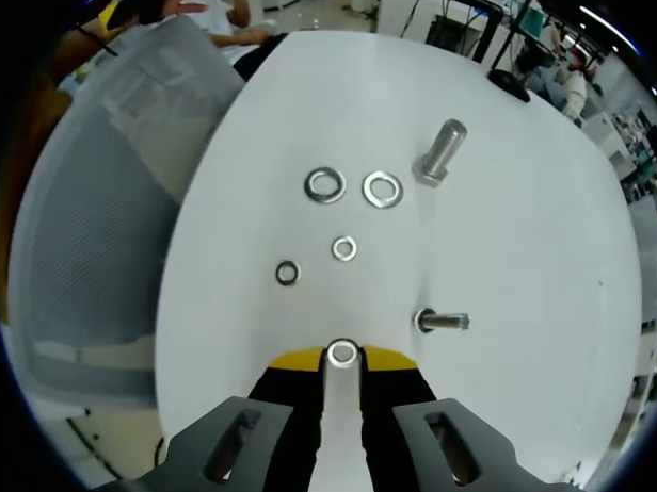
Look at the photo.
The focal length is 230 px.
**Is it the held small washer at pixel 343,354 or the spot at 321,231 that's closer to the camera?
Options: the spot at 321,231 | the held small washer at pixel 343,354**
the held small washer at pixel 343,354

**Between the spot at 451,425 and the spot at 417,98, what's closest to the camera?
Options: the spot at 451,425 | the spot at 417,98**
the spot at 451,425

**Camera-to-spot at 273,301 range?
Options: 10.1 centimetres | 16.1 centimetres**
16.1 centimetres

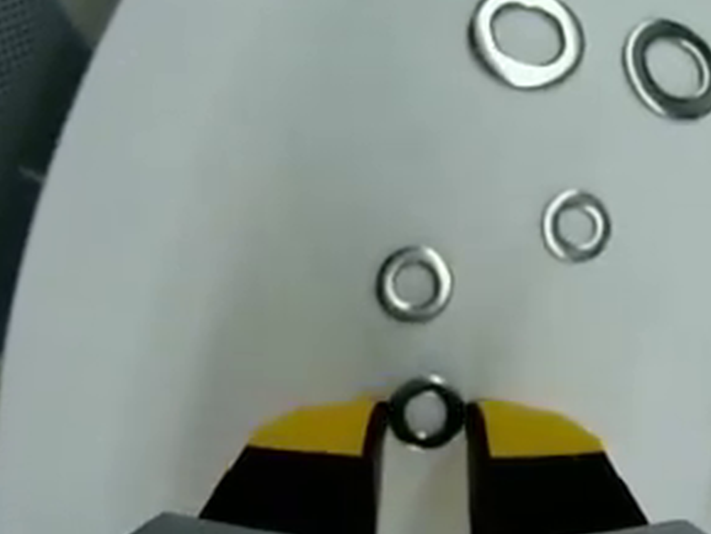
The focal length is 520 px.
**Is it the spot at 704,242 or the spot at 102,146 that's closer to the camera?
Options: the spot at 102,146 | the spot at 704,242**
the spot at 704,242

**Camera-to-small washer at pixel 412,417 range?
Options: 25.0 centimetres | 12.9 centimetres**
12.9 centimetres

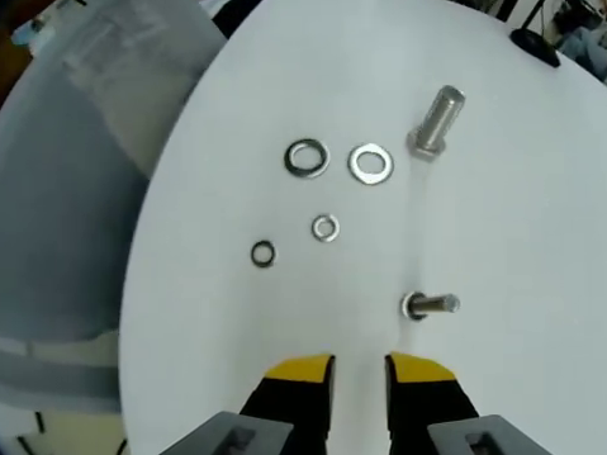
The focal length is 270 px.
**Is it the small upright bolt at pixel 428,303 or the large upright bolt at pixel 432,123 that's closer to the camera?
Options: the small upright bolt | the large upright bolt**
the small upright bolt

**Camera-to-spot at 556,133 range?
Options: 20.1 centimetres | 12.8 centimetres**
20.1 centimetres

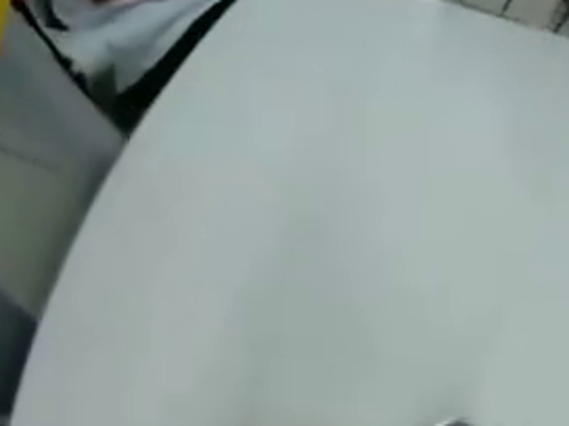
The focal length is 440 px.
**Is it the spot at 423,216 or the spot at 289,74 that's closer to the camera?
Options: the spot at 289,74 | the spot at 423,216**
the spot at 423,216

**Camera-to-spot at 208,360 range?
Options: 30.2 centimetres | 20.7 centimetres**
20.7 centimetres

